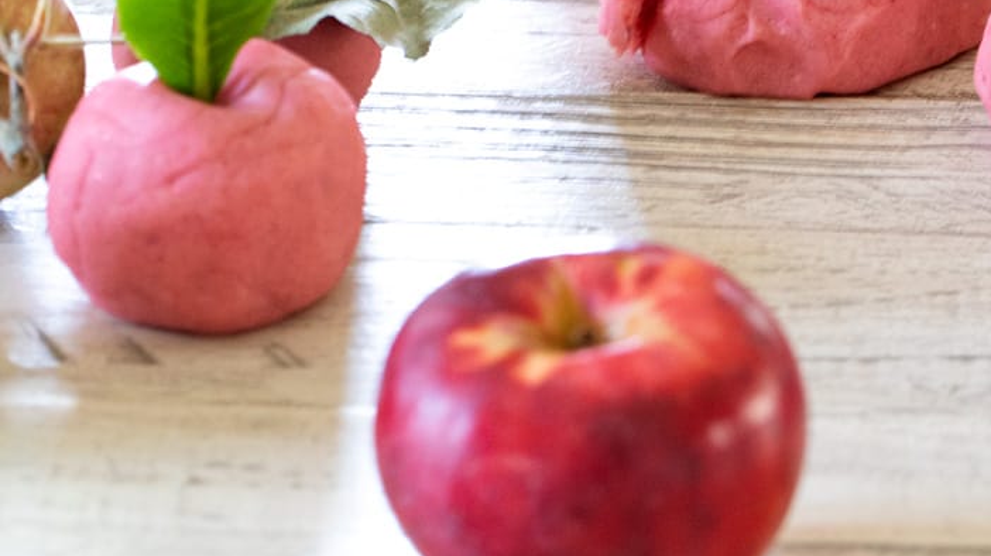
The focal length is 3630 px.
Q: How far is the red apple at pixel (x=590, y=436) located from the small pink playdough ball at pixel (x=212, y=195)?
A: ~0.119 metres
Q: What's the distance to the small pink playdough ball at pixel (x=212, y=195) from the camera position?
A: ~0.707 metres
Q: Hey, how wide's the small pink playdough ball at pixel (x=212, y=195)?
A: ~0.064 metres
